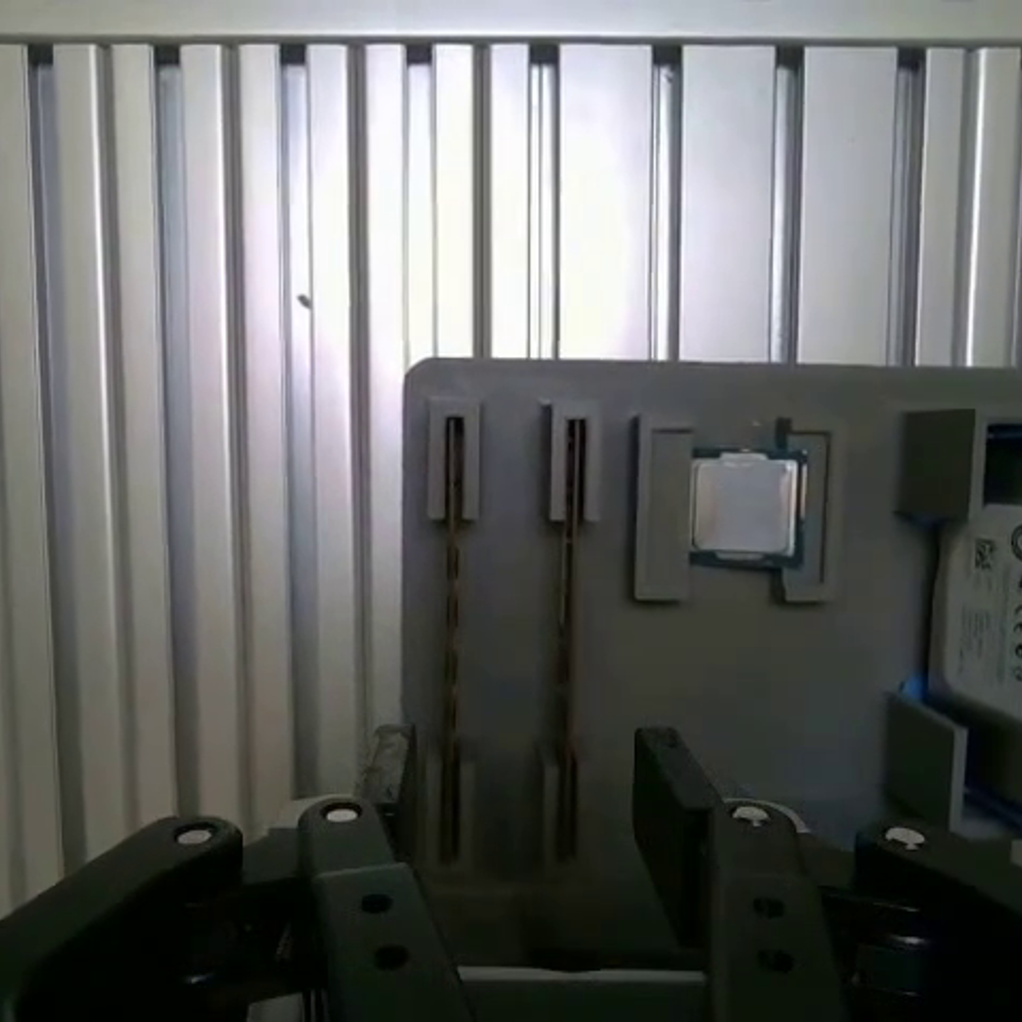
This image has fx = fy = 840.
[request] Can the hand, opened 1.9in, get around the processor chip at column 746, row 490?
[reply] yes
